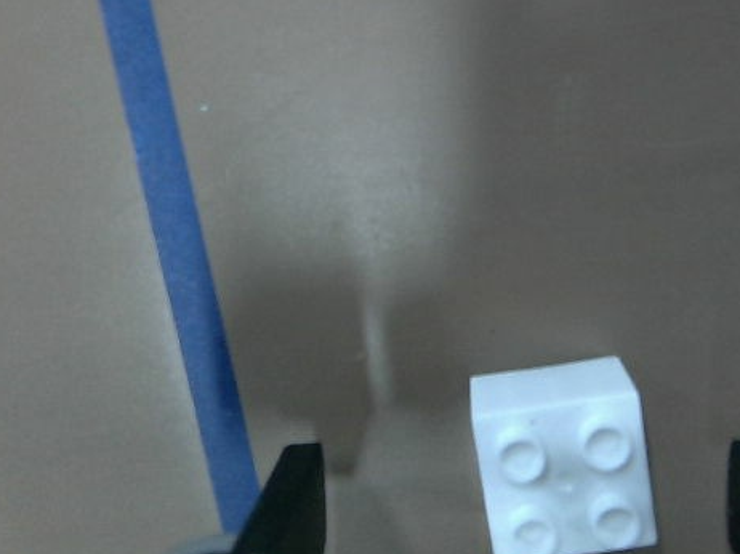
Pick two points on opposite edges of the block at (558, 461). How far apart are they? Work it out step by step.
Actual size: about 3.3 cm
Edges: (480, 473), (648, 449)
Size in pixels = sqrt((648 - 480)^2 + (473 - 449)^2) = 170 px
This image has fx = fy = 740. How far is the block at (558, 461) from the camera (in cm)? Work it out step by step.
Distance = focal length * actual size / size in pixels = 740 * 3.3 / 170 = 14.4 cm
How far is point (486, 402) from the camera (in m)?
0.15
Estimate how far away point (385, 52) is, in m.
0.15
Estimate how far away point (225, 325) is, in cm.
15.8
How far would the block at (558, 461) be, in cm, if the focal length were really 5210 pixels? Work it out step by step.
Distance = focal length * actual size / size in pixels = 5210 * 3.3 / 170 = 101.1 cm
